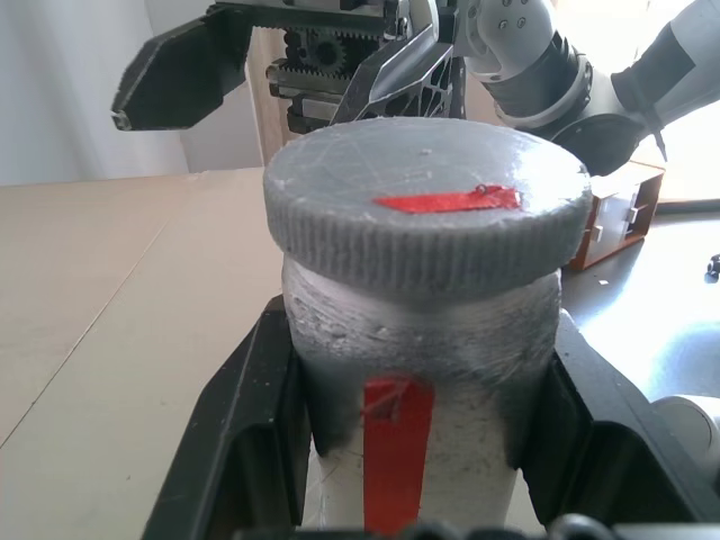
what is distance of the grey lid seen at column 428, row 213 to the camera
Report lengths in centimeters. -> 5.5 centimeters.
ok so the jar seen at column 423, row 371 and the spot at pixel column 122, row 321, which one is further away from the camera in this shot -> The spot at pixel column 122, row 321.
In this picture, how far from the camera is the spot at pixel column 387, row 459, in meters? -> 0.068 meters.
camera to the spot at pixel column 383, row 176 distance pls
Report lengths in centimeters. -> 6.3 centimeters.
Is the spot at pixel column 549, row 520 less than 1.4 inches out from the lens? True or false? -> False.
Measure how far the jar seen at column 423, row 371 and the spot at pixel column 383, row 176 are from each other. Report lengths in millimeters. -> 28 millimeters.
